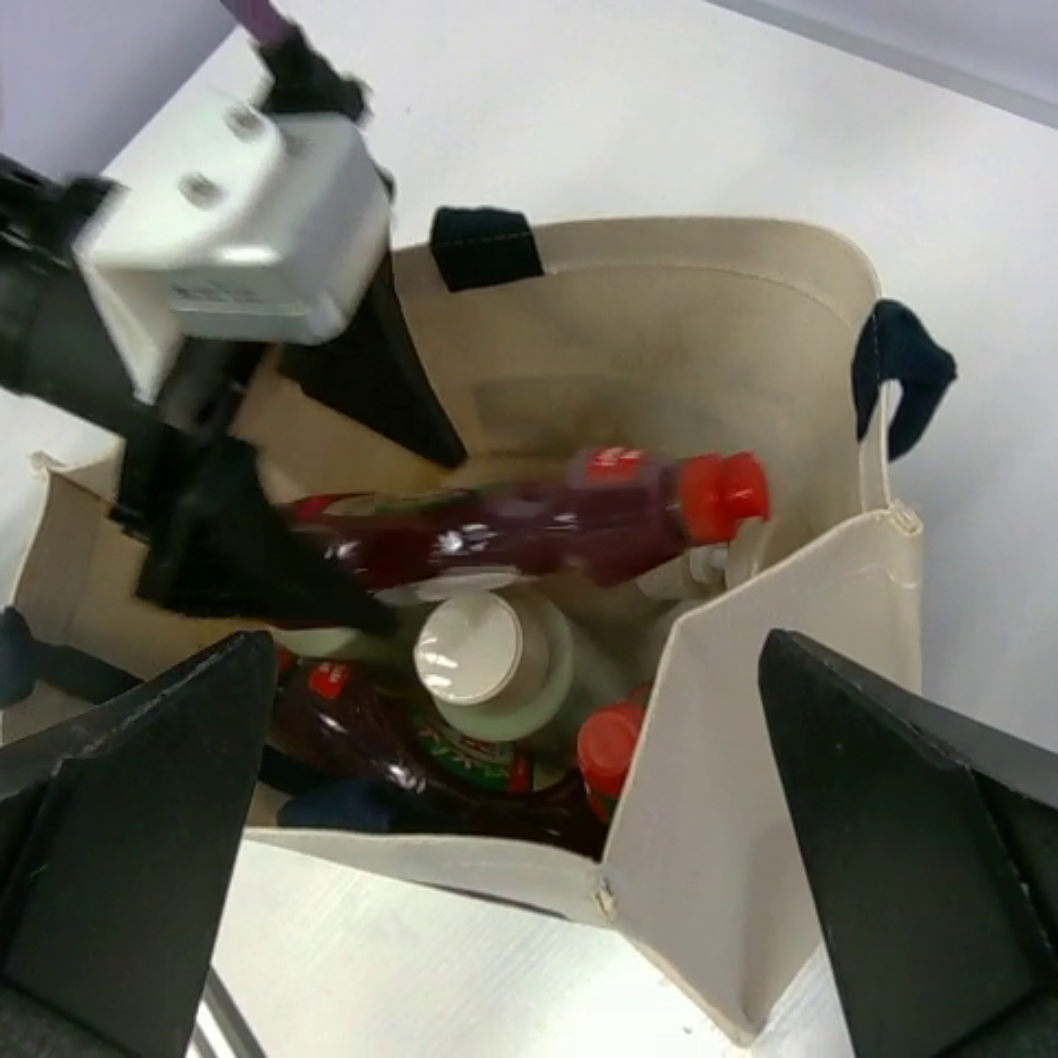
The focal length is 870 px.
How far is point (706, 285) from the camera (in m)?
0.334
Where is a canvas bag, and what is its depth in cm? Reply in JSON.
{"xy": [688, 336], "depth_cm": 35.9}
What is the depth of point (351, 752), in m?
0.378
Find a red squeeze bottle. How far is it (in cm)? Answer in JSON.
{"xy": [627, 512], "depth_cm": 31.4}
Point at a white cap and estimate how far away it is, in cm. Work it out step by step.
Pixel: (479, 651)
Endpoints: (416, 658), (544, 638)
Size in the image = sqrt((544 - 416)**2 + (658 - 638)**2) = 130 px
Actual size ~ 5.3 cm
Depth = focal length * actual size / size in the image = 870 * 5.3 / 130 = 35.5 cm
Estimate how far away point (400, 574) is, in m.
0.339
